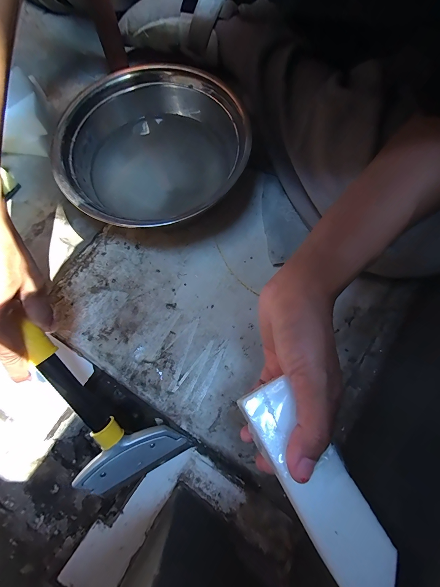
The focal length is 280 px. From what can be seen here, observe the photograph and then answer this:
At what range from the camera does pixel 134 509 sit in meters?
0.28

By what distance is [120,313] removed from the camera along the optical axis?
344 mm

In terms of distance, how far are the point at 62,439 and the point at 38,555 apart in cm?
10.4

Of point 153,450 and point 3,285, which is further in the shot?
point 153,450

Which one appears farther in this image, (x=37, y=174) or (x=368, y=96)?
(x=37, y=174)

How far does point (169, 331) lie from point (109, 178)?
0.22 meters

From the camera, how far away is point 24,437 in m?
0.33

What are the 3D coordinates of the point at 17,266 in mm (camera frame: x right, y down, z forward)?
(-150, -20, 204)

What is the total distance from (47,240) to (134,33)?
0.34 m

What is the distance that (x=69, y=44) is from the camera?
0.47 metres

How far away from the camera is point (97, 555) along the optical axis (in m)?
0.27

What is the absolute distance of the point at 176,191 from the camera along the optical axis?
37.5cm

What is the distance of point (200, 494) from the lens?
0.940 feet

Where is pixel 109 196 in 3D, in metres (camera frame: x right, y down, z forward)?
(-0.145, -0.128, 0.364)

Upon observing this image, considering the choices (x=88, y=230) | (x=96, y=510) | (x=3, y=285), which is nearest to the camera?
(x=3, y=285)

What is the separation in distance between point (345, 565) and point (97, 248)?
0.38m

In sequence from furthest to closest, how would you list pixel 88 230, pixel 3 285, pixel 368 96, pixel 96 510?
1. pixel 88 230
2. pixel 96 510
3. pixel 368 96
4. pixel 3 285

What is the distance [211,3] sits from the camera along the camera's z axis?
390 mm

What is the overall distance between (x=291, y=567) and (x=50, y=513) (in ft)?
0.84

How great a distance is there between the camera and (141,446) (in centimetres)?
27.9

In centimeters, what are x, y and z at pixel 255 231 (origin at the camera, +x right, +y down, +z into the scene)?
(4.8, -8.4, 37.3)

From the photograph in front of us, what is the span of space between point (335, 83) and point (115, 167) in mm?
285

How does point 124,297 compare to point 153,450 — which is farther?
point 124,297
